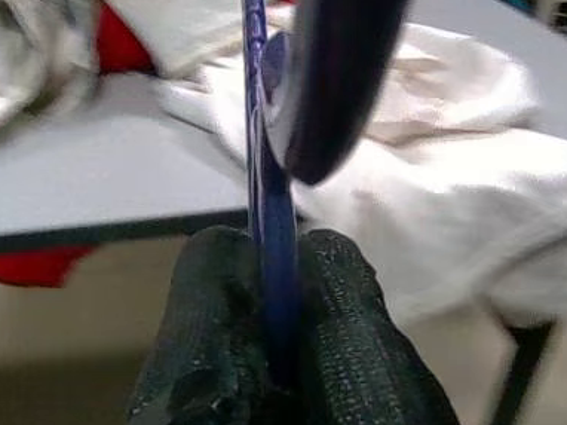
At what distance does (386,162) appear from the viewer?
346mm

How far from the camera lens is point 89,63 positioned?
1.388ft

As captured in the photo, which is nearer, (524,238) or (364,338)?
(364,338)

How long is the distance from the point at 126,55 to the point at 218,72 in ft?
0.313

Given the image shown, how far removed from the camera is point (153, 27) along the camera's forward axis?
17.05 inches

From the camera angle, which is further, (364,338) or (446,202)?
(446,202)

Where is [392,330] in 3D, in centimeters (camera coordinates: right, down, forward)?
(1.2, 1.3, 7.0)

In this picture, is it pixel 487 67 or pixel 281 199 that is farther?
pixel 487 67

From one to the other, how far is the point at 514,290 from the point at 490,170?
7.2 centimetres

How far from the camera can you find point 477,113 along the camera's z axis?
0.377 meters

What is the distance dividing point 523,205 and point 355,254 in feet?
0.932

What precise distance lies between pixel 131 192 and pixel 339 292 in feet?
0.958

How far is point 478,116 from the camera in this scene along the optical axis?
14.83 inches

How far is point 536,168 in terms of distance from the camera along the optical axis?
35.3cm

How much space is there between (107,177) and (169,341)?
0.312m

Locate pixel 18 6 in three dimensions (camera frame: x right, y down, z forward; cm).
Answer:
(-18.1, -14.1, 39.5)

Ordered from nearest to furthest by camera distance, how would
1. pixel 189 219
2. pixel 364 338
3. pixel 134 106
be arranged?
pixel 364 338, pixel 189 219, pixel 134 106

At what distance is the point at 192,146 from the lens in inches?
15.34

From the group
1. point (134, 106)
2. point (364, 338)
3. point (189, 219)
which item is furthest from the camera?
point (134, 106)

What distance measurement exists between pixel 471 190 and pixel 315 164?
0.295 metres

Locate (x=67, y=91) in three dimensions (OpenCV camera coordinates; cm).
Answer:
(-15.4, -8.6, 41.6)

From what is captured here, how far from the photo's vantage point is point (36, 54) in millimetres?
405

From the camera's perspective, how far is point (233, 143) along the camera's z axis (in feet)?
1.204
